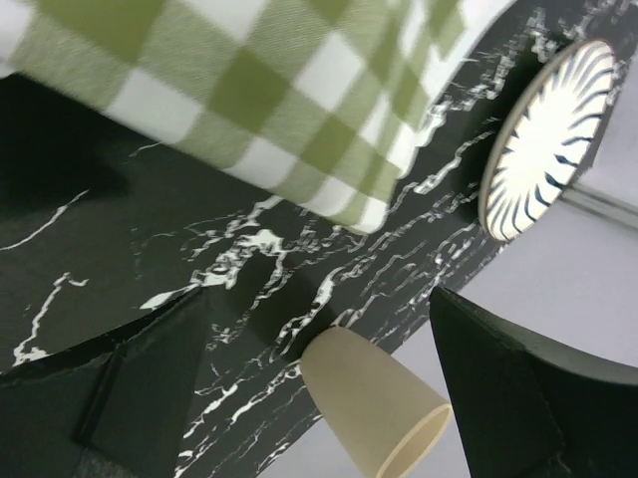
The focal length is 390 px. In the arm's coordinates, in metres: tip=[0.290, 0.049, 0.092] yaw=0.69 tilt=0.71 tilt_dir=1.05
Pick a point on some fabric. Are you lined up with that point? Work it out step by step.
Fabric: pixel (302, 97)
Going straight down, the gripper lands at: (221, 208)
Gap right in the picture ≈ 0.026 m
Gap up in the picture ≈ 0.059 m
Picture right, in the arm's axes = (cos(yaw), sin(yaw)) = (cos(0.69), sin(0.69)) = (0.771, 0.637)
Picture up, in the arm's axes = (-sin(yaw), cos(yaw)) = (-0.637, 0.771)
Move = gap right × picture right + gap up × picture up = 0.026 × (0.771, 0.637) + 0.059 × (-0.637, 0.771) = (-0.018, 0.062) m
Target = tip + move = (0.290, 0.049) + (-0.018, 0.062) = (0.272, 0.111) m
Length of the move = √((-0.018)² + 0.062²) = 0.065 m
Lined up (within 0.02 m)? 0.065 ≥ 0.02, so no
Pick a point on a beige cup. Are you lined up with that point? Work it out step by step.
Beige cup: pixel (386, 417)
Going straight down, the gripper lands at: (221, 208)
Gap right in the picture ≈ 0.050 m
Gap up in the picture ≈ -0.139 m
Picture right, in the arm's axes = (cos(yaw), sin(yaw)) = (cos(0.69), sin(0.69)) = (0.771, 0.637)
Picture up, in the arm's axes = (-sin(yaw), cos(yaw)) = (-0.637, 0.771)
Move = gap right × picture right + gap up × picture up = 0.050 × (0.771, 0.637) + (-0.139) × (-0.637, 0.771) = (0.127, -0.075) m
Target = tip + move = (0.290, 0.049) + (0.127, -0.075) = (0.417, -0.026) m
Length of the move = √(0.127² + (-0.075)²) = 0.147 m
Lined up (within 0.02 m)? 0.147 ≥ 0.02, so no
